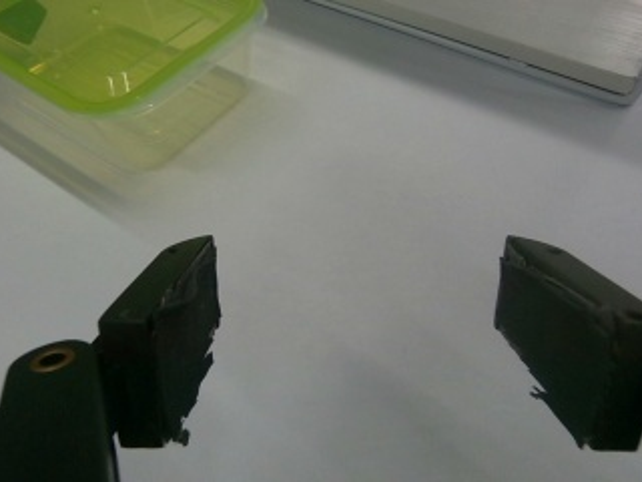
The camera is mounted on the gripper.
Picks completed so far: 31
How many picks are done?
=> 31 picks
Now determine: the spot at column 382, row 215 or the spot at column 97, row 65, which is farther from the camera?
=> The spot at column 97, row 65
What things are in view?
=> A clear container with a green lid, a flat silver object, a white surface and two dark gripper fingers.
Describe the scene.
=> Two dark, worn gripper fingers are open over a plain white surface. A clear plastic container with a green lid sits at the upper left, and part of a flat silver object shows at the upper right.
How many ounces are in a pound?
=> 16 ounces
From the viewpoint of this shot, is the spot at column 620, row 115 under 300 millimetres away?
=> Yes
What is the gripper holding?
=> Nothing
Of the box at column 97, row 61 and the spot at column 398, row 278, which is a longer way from the camera?
=> The box at column 97, row 61
please estimate depth for the spot at column 420, row 274
(in millimeters) Roughly is fine. Write numbers in words.
=> One hundred seventy-seven millimetres
